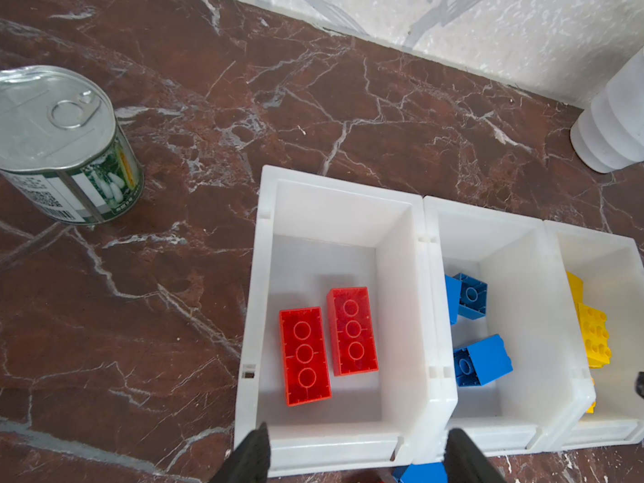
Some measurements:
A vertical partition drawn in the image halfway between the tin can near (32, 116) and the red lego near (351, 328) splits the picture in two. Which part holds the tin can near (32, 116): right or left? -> left
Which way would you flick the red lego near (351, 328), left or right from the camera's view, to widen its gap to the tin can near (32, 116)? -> right
